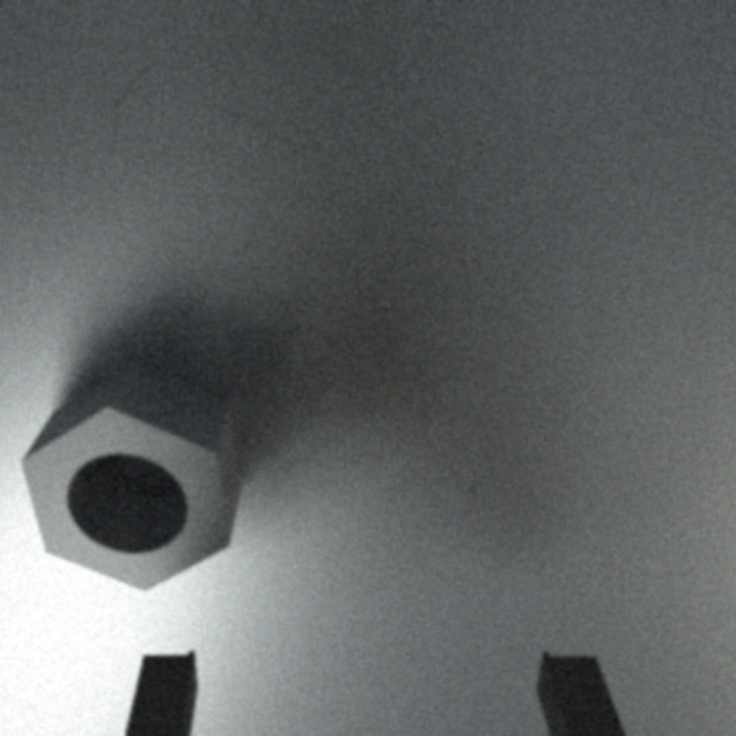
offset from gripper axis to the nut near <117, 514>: 2 inches to the left / 1 inch up.
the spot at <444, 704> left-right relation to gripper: Right.
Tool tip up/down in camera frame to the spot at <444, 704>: Down.
